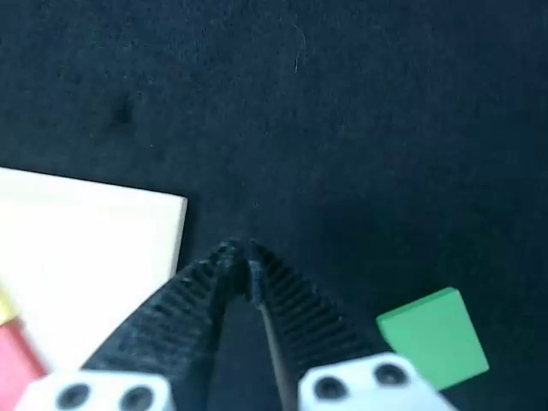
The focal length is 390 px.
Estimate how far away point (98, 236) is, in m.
0.17
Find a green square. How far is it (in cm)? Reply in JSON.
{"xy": [432, 338], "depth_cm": 16.0}
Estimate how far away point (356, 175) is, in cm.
17.5
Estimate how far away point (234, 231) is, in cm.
17.2
